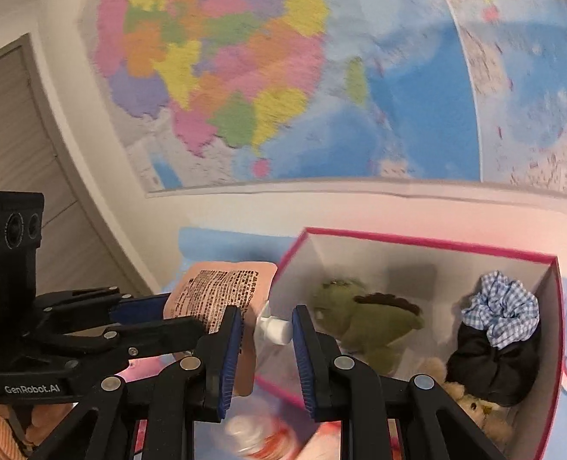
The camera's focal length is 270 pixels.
measured distance the spot at pixel (90,230) to the green plush at (368,322) = 1422 mm
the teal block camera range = no teal block in this image
